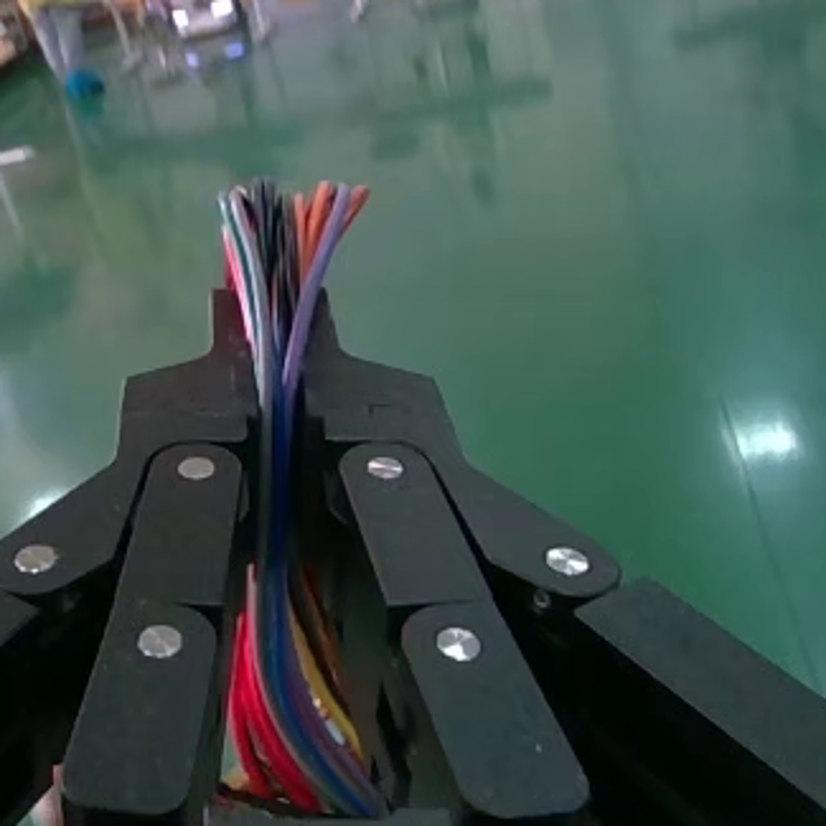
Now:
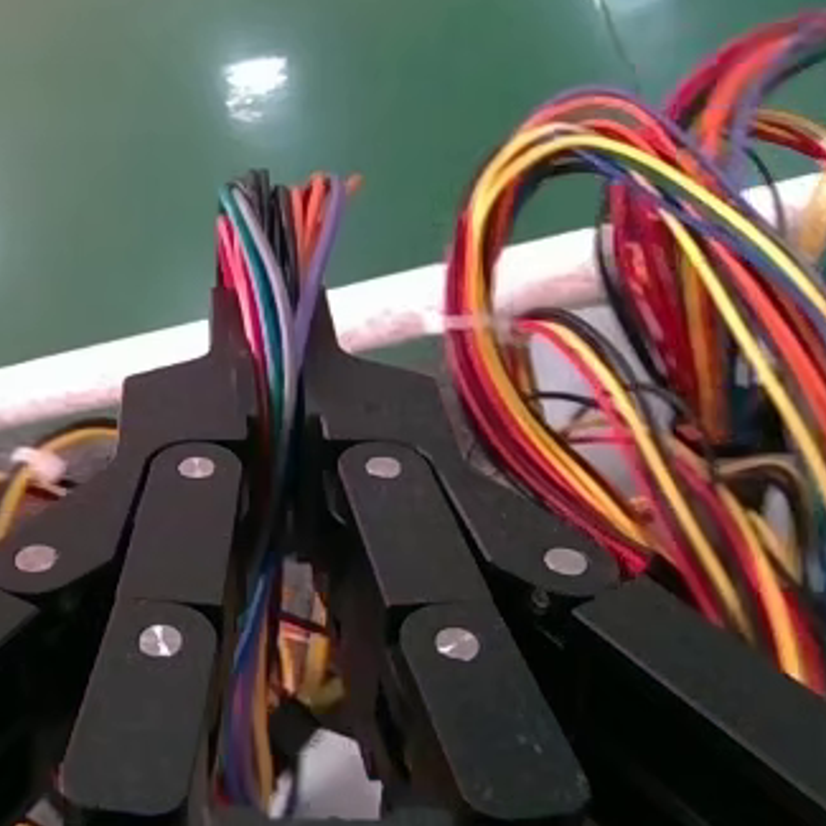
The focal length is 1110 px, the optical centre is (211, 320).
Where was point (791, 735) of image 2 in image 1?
on the gripper
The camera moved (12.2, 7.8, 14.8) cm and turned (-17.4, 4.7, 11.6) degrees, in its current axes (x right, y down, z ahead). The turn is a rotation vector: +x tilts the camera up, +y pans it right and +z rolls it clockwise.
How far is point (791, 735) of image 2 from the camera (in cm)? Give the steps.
Same point in image 1: it moves with the camera, so can't triangulate
Estimated depth: about 8.5 cm
